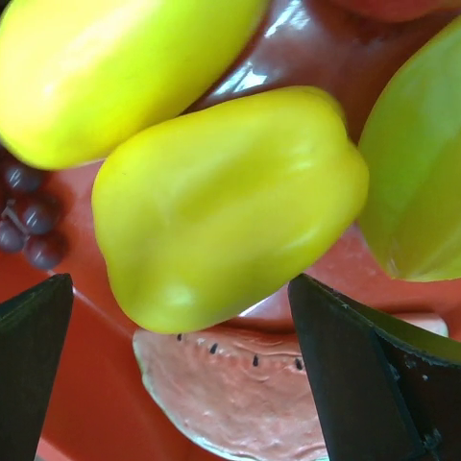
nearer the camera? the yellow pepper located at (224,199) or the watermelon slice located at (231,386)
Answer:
I'd say the yellow pepper.
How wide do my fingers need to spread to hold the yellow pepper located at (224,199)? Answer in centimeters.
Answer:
I'd put it at 6.2 centimeters.
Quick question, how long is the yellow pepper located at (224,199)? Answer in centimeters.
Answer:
Probably 8.8 centimeters.
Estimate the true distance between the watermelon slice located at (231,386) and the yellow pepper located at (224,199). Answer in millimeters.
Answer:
Best guess: 117 millimeters.
